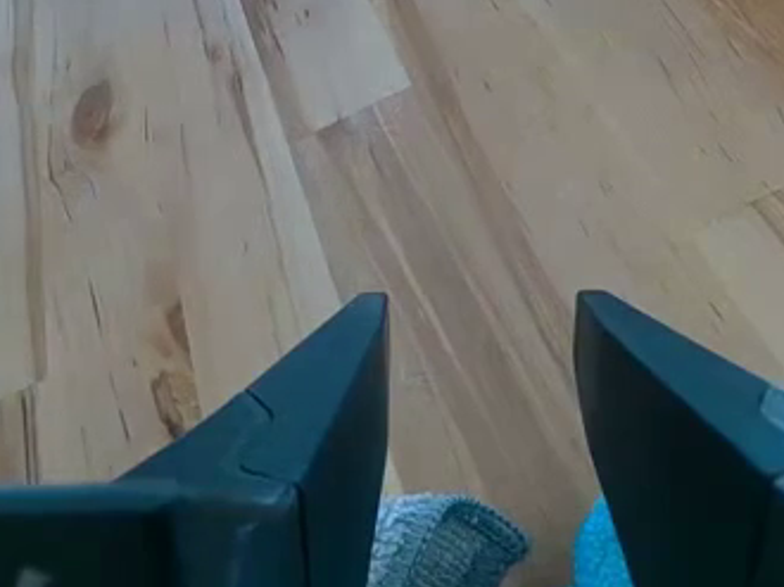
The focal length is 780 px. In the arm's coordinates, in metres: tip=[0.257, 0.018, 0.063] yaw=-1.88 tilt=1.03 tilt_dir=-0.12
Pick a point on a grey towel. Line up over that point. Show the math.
Grey towel: pixel (447, 545)
Spot straight below the gripper: (569, 476)
Error right in the picture ~ -0.023 m
Error up in the picture ~ -0.017 m
Picture right, in the arm's axes = (cos(yaw), sin(yaw)) = (cos(-1.88), sin(-1.88)) = (-0.304, -0.953)
Picture up, in the arm's axes = (-sin(yaw), cos(yaw)) = (0.953, -0.304)
Move = error right * picture right + error up * picture up = -0.023 * (-0.304, -0.953) + (-0.017) * (0.953, -0.304) = (-0.009, 0.027) m
Target = tip + move = (0.257, 0.018) + (-0.009, 0.027) = (0.248, 0.045) m
Distance to move = sqrt((-0.009)**2 + 0.027**2) = 0.028 m
Lined up already (within 0.02 m)? 0.028 >= 0.02, so no
